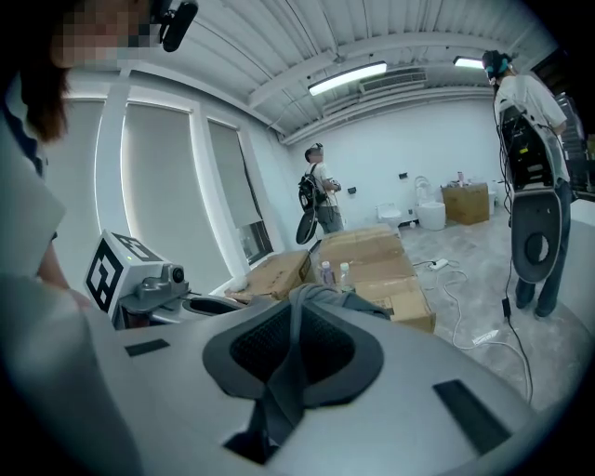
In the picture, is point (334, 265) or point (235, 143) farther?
point (235, 143)

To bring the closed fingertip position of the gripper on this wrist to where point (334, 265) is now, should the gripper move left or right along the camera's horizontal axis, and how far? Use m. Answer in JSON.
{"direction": "right", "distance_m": 0.236}

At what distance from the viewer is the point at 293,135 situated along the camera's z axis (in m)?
2.698

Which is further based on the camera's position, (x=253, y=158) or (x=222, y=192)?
(x=253, y=158)

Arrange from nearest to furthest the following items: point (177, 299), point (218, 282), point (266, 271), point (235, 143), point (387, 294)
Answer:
1. point (177, 299)
2. point (387, 294)
3. point (266, 271)
4. point (218, 282)
5. point (235, 143)

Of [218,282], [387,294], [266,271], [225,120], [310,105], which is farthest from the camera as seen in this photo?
[310,105]

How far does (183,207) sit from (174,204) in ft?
0.316

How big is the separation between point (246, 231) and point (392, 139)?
326.7 centimetres

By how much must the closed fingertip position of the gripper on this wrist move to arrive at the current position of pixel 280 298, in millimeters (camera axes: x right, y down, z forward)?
(-99, 320, 643)

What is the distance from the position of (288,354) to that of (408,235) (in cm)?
280.5

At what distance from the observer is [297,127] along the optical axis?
287.2cm

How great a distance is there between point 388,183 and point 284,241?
2369 millimetres

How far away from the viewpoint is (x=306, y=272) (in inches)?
46.21

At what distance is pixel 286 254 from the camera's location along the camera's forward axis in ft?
4.766

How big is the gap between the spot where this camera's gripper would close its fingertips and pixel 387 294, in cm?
67.4

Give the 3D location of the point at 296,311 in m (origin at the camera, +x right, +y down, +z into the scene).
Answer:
(-0.002, 0.061, 0.100)

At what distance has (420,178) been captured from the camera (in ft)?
6.959

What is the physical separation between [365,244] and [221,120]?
7.841 feet

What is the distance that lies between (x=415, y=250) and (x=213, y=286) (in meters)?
2.492

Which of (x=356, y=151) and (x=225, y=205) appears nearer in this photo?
(x=225, y=205)

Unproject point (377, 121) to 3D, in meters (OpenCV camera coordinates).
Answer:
(1.621, -2.306, 2.199)

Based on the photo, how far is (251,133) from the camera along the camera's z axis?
194.7cm

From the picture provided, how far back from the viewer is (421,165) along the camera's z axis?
2108mm

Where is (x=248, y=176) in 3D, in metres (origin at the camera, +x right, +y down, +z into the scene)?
(-0.791, -0.900, 2.046)

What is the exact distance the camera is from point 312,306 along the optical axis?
9.5cm

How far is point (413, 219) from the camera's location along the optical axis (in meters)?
2.451

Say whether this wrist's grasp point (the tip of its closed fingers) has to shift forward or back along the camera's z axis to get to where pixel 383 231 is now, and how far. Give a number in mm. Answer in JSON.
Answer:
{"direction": "forward", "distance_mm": 762}
